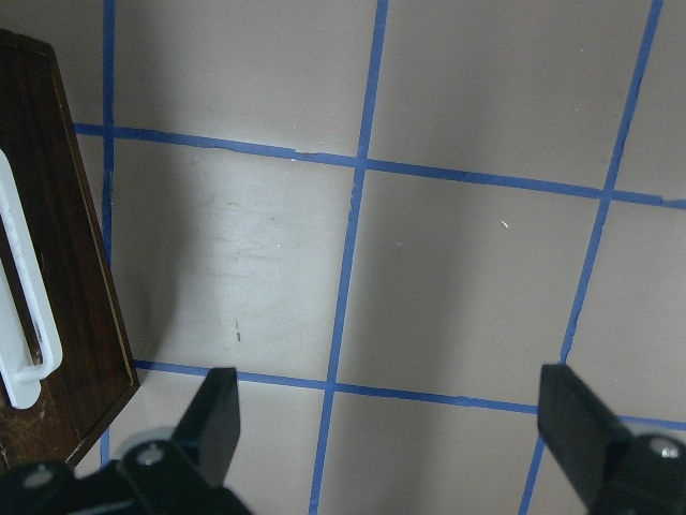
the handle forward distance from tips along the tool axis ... 6 in
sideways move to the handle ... 9 in to the left
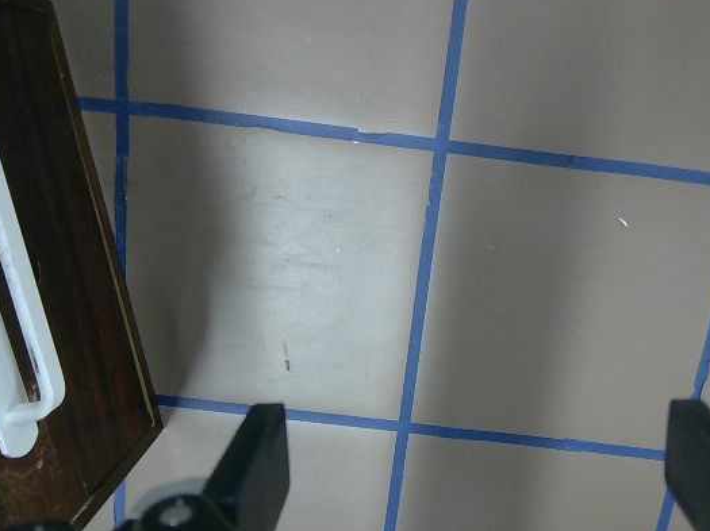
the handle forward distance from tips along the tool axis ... 6 in
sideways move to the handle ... 9 in to the left
